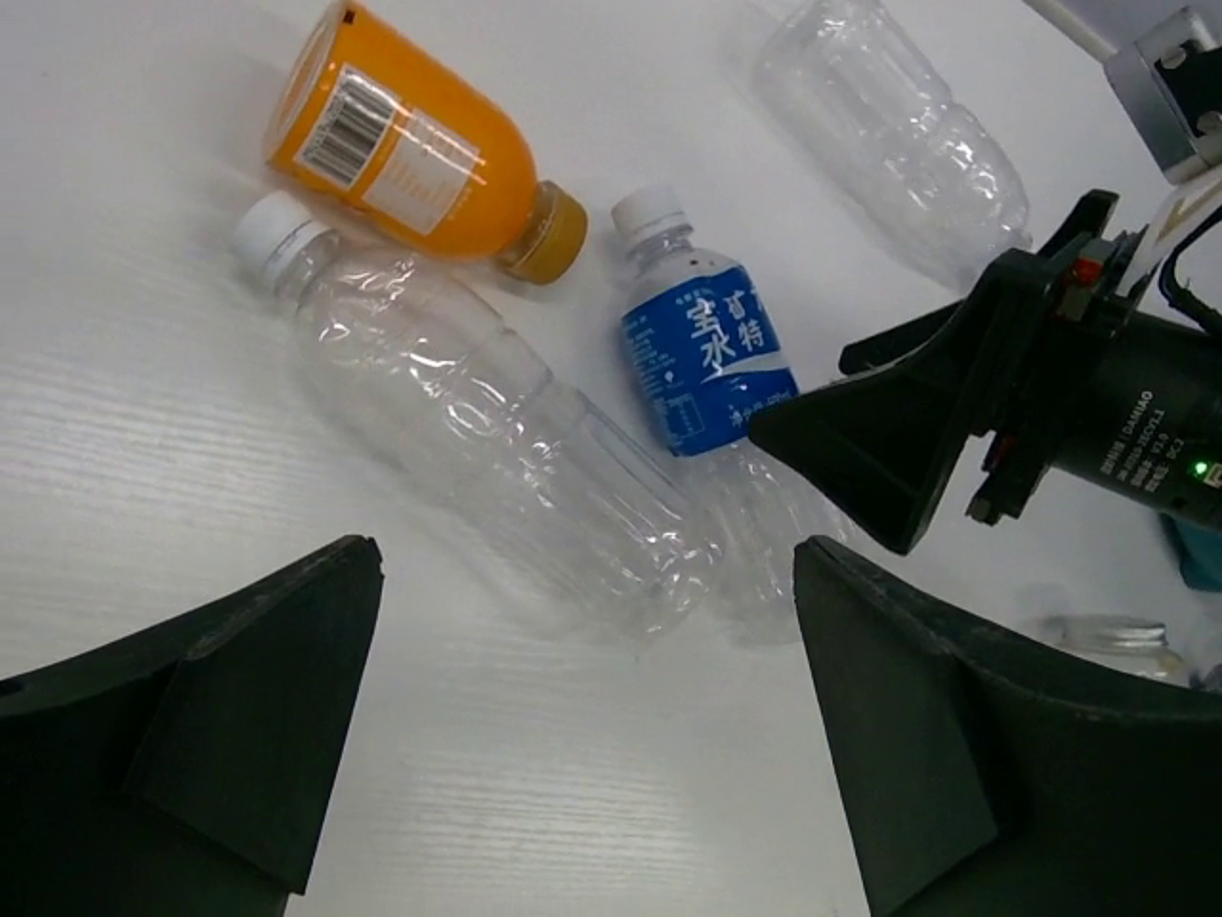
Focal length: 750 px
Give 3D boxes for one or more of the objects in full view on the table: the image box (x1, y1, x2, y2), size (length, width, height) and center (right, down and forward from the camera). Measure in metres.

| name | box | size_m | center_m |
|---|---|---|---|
| clear plastic bottle | [235, 193, 720, 638] | [0.227, 0.061, 0.040] | [-0.044, -0.008, 0.295] |

